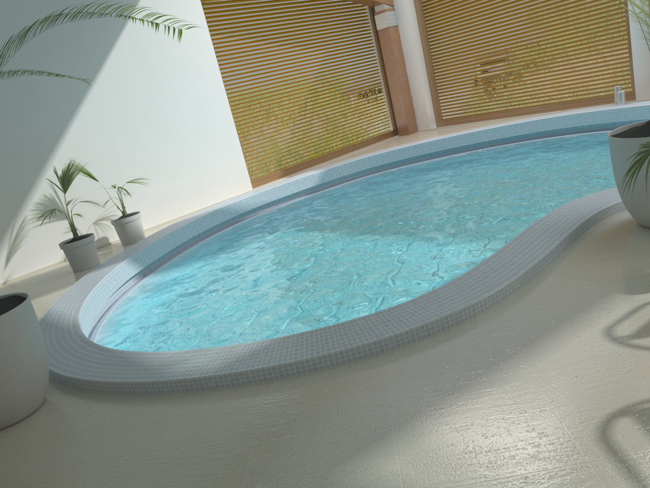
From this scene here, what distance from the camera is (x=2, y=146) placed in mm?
7034

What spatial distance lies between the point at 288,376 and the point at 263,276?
2.76 meters

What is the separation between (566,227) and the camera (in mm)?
3929

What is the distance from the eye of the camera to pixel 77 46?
759 cm

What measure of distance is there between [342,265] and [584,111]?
5.57 meters

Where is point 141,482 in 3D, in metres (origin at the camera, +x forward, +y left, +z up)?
(2.41, 0.79, -1.02)

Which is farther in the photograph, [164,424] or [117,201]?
[117,201]

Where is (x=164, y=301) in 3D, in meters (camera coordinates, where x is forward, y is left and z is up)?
(5.67, 1.61, -0.58)

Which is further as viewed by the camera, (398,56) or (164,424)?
(398,56)

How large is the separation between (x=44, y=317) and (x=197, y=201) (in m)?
4.23

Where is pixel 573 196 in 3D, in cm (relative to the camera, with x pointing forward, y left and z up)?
(576, -254, 48)

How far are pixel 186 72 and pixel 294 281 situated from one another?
4.90 m

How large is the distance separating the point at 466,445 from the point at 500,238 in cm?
322

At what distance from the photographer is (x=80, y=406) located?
10.6ft

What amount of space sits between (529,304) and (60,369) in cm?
294

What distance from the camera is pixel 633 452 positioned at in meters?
1.91

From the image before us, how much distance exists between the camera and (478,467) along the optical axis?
2.01 meters

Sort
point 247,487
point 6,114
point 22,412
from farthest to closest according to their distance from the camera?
point 6,114 → point 22,412 → point 247,487

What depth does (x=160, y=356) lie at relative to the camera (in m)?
3.47

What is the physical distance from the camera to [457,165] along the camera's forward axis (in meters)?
8.79

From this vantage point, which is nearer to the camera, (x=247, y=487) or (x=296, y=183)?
(x=247, y=487)

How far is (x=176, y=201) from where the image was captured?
866 centimetres

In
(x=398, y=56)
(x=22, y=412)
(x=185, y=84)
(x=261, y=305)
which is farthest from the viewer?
(x=398, y=56)
